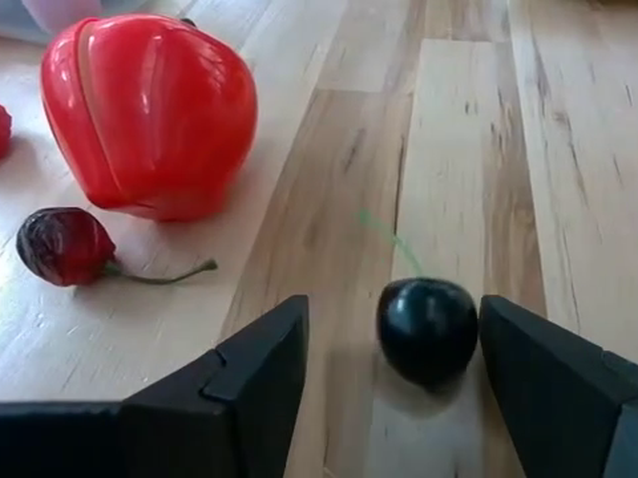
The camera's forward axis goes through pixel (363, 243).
Q: xyz of the dark cherry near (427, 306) relative to the camera, in inches, axes x right, y down, z forward.
A: (0.6, 0.6, 3.9)
